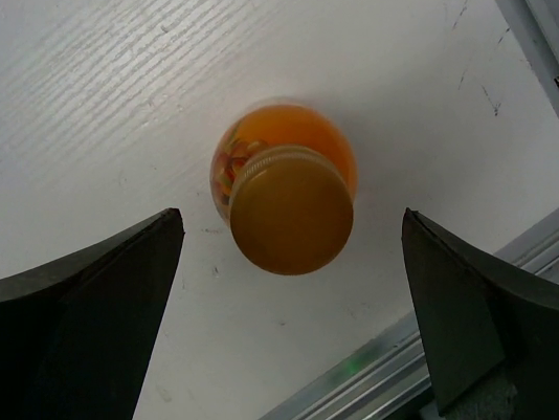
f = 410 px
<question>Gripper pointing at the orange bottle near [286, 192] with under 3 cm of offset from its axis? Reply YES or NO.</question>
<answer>YES</answer>
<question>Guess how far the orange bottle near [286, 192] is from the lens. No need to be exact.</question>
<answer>14 cm.</answer>
